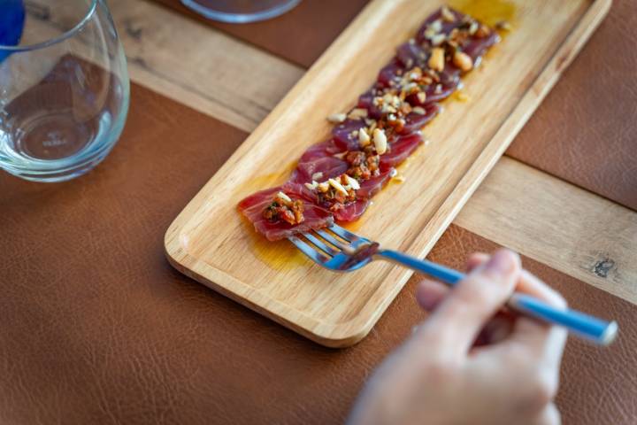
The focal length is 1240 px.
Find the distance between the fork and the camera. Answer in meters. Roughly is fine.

0.73m

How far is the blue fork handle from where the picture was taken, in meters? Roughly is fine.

0.61m

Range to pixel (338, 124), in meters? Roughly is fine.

0.84m

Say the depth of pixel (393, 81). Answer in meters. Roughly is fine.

0.86m

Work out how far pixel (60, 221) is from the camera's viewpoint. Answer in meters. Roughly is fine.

0.80m

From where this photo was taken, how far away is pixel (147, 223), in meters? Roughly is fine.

0.80m

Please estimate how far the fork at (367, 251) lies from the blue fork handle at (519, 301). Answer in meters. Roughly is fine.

0.14m

